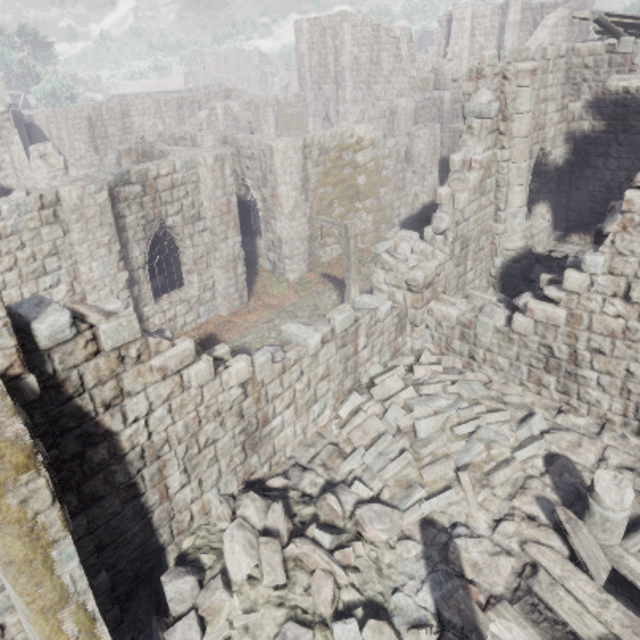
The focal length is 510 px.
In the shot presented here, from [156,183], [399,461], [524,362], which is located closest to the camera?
[399,461]

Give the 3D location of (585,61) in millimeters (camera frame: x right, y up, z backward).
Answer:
(8842, 8727, -16662)

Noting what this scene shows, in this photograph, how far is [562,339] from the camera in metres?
10.7

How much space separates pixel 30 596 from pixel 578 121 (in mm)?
19702

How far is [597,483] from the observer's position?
27.0ft

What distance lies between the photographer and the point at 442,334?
42.1 ft

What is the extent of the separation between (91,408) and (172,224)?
11.8m

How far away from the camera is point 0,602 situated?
6190mm

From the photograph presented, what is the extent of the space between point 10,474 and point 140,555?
3804mm

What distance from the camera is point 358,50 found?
127 ft

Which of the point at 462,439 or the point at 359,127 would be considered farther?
the point at 359,127

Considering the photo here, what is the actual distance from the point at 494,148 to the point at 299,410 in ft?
29.6

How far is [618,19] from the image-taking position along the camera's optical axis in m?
16.8

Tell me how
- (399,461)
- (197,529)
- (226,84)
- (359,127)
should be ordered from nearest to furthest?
(197,529)
(399,461)
(359,127)
(226,84)

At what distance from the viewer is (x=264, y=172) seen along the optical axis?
2084cm

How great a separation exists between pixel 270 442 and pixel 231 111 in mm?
33593

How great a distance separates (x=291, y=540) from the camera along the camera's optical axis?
320 inches

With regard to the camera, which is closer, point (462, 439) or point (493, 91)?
point (462, 439)

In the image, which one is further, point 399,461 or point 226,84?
point 226,84

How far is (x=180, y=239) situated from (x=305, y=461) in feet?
34.5

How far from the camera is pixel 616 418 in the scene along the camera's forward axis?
1074 centimetres

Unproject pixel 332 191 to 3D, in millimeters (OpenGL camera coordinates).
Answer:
(544, 6008, -22890)

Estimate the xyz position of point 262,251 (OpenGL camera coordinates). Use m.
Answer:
(-2.77, 3.35, -23.82)
